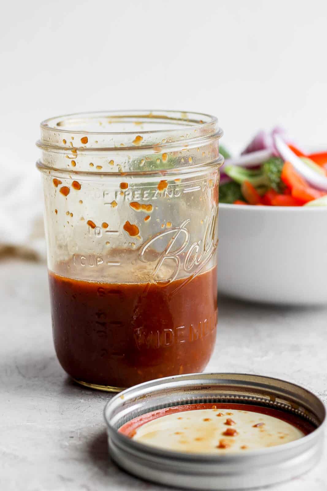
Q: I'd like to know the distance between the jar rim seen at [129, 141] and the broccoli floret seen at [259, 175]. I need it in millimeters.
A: ~152mm
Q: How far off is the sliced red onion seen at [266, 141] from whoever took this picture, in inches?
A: ~25in
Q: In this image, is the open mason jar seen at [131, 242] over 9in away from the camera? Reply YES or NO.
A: YES
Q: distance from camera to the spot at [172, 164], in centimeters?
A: ~45cm
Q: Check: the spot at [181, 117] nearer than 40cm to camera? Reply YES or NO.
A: NO
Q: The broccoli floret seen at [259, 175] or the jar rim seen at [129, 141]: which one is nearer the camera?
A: the jar rim
